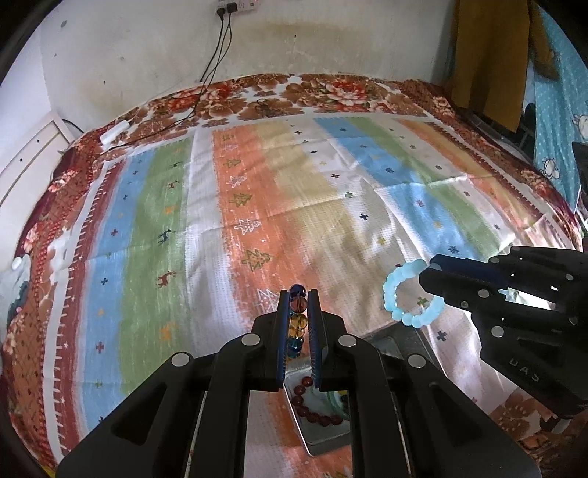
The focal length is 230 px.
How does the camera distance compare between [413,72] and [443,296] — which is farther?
[413,72]

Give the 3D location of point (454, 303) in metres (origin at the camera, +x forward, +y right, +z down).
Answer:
(0.104, 0.090, 0.035)

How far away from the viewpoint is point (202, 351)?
0.741ft

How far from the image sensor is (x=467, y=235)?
1.165 feet

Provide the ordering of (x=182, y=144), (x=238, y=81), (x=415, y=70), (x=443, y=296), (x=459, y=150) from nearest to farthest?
(x=443, y=296) → (x=182, y=144) → (x=459, y=150) → (x=238, y=81) → (x=415, y=70)

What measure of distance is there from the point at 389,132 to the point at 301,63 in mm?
545

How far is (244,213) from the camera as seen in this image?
377mm

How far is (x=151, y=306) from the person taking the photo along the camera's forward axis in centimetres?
25.6

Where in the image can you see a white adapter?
(113,131)

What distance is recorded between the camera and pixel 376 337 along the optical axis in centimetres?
19.5

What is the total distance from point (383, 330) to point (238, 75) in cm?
103.5

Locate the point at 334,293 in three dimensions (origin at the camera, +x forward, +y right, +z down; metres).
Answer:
(0.287, 0.048, 0.066)

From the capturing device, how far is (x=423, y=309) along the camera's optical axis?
0.847ft

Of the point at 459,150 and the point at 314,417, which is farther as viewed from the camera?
the point at 459,150

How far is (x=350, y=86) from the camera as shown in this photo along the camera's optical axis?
2.561ft

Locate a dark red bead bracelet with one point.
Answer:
[312, 404]

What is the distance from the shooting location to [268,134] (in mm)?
561

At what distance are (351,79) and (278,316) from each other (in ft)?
3.554

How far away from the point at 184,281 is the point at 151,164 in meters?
0.403

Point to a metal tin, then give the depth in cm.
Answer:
[323, 433], 17.2 cm

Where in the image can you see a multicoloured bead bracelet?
(297, 320)
